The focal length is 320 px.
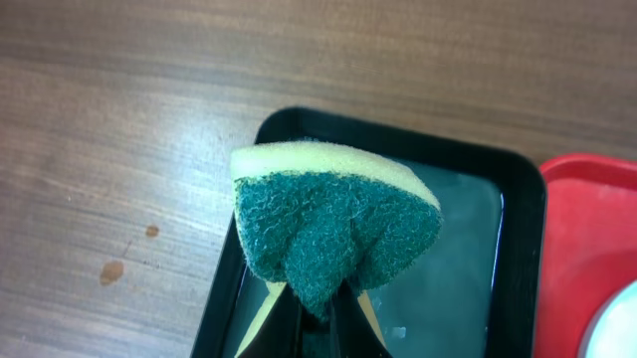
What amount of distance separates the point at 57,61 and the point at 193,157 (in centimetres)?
16.6

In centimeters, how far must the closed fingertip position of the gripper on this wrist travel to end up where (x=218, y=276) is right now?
12.0

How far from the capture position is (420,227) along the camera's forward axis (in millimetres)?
78

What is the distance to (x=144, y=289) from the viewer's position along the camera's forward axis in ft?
0.776

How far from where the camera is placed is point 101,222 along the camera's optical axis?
251 millimetres

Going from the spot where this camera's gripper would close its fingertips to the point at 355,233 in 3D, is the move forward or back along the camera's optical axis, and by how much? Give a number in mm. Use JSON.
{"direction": "back", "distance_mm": 19}

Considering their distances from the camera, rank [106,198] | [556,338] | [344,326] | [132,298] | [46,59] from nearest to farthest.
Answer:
[344,326], [556,338], [132,298], [106,198], [46,59]

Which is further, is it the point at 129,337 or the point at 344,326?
the point at 129,337

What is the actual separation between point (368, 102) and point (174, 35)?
18.6 cm

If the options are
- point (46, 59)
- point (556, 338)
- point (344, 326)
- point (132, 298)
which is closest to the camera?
point (344, 326)

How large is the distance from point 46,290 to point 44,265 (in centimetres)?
2.0

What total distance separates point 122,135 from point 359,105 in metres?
0.198

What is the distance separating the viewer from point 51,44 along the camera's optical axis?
0.295m

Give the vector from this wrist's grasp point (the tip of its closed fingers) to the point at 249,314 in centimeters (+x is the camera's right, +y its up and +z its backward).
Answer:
(-4.8, -6.1, -13.0)

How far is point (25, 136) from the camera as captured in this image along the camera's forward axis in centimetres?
27.3

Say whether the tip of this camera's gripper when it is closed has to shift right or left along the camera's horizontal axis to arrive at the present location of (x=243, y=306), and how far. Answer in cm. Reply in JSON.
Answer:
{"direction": "left", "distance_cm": 5.2}

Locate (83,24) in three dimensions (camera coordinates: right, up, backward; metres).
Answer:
(-0.221, 0.145, -0.299)

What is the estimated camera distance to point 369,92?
0.264 m

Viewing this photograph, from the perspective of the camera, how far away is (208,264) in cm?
23.8

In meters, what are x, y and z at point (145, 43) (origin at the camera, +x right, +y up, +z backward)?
(-0.157, 0.123, -0.289)

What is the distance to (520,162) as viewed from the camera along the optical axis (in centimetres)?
20.4

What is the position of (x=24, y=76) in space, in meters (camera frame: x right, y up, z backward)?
(-0.265, 0.093, -0.288)

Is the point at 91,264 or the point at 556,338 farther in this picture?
the point at 91,264

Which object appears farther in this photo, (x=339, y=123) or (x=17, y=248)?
(x=17, y=248)

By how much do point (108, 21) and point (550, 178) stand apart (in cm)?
39.8

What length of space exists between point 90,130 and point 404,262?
0.293m

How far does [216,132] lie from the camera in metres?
0.264
